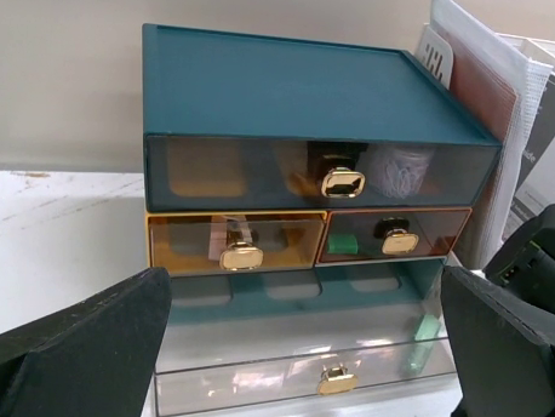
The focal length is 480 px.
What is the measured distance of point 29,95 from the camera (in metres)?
0.649

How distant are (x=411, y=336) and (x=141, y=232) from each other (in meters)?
0.355

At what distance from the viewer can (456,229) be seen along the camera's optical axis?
0.503 m

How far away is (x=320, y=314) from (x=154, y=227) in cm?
22.7

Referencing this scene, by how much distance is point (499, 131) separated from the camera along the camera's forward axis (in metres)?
0.440

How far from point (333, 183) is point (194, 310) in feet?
0.732

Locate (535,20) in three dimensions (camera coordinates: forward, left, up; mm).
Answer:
(682, -385, 283)

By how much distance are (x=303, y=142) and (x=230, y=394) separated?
24.8 cm

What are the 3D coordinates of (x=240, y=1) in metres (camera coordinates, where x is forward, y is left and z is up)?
(0.612, 0.045, 0.260)

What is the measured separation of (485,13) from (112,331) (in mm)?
718

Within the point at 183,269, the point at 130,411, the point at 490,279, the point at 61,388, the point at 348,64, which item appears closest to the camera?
the point at 61,388

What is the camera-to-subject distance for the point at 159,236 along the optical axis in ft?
1.384

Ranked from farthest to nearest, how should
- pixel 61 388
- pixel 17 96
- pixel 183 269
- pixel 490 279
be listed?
pixel 17 96 → pixel 183 269 → pixel 490 279 → pixel 61 388

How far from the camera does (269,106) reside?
42.7 centimetres

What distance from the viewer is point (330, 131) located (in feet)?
1.337

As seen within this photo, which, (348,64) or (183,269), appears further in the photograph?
(348,64)

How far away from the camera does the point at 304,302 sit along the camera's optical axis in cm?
55.2

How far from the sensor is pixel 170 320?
0.510m

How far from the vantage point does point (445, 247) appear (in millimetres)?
519

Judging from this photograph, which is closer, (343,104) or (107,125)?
(343,104)

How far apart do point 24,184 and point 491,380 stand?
67.7 cm

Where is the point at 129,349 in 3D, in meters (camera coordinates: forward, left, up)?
(0.120, 0.037, -0.035)

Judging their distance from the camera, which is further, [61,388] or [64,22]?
[64,22]
